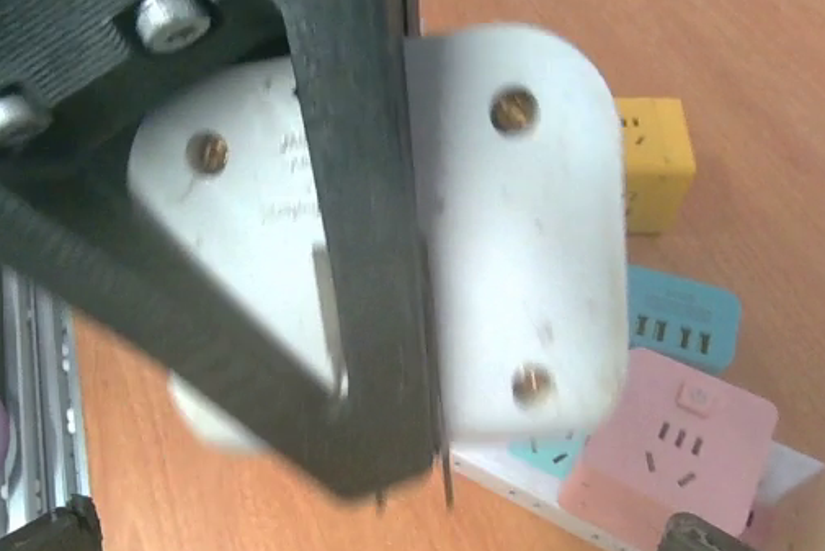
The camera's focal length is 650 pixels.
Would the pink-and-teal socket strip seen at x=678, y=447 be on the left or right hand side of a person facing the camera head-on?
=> left
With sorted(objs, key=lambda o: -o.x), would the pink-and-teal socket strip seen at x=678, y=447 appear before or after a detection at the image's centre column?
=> before
